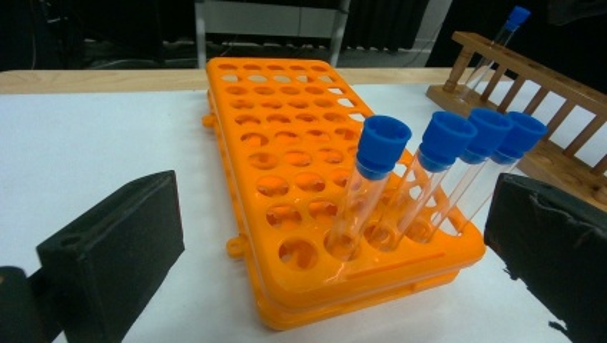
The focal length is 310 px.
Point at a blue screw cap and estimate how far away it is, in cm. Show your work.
Position in the image: (491, 123)
Edge pixels: (472, 163), (494, 112)
Apparent span = √((494 - 472)² + (163 - 112)²) = 56 px
True span ≈ 2.2 cm
Depth = focal length × true span / apparent span = 310 × 2.2 / 56 = 12.2 cm
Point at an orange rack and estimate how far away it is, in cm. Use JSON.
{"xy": [287, 116], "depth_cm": 23.3}
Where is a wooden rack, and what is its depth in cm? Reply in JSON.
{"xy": [550, 163], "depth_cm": 31.2}
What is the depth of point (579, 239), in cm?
6.2
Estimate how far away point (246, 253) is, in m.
0.169
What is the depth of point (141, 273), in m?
0.067
